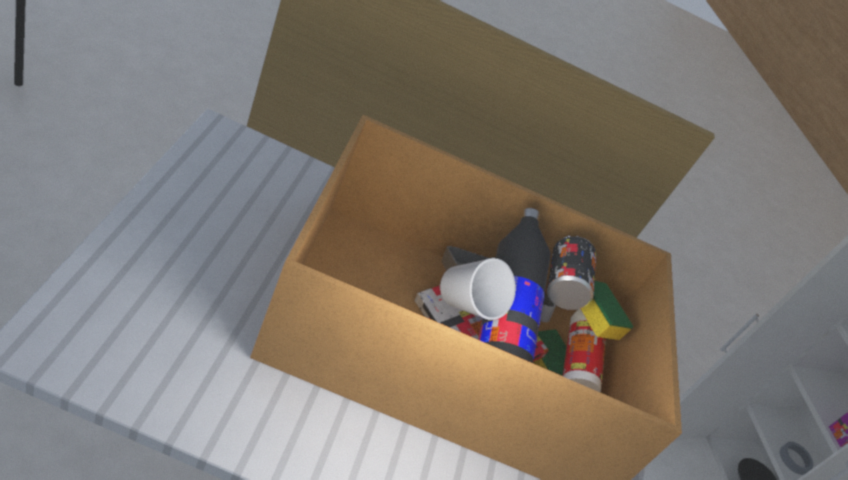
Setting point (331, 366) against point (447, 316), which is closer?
point (331, 366)

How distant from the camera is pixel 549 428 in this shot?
45.13 inches

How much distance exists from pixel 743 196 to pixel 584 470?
307.3 centimetres

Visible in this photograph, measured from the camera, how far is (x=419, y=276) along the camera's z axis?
4.730 ft

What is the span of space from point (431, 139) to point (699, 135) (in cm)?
61.9

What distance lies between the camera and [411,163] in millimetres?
1380

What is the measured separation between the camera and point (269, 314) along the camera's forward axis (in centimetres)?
111.6

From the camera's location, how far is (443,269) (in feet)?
4.851

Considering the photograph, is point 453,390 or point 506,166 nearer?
point 453,390

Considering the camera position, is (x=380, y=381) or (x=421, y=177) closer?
(x=380, y=381)

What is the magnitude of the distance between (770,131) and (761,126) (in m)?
0.059

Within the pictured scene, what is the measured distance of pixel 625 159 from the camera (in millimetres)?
1819

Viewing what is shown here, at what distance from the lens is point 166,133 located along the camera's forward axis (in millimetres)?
2685

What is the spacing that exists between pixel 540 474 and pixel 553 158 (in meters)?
0.862

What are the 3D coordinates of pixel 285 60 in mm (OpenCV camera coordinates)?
(-331, -430, 1872)

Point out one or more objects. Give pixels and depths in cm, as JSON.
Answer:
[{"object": "can", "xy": [572, 273], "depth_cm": 125.3}, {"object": "sponge", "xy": [606, 314], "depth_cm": 130.6}]

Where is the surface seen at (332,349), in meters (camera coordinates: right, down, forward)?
(-0.133, 0.159, 1.136)

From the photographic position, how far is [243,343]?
120.3 centimetres
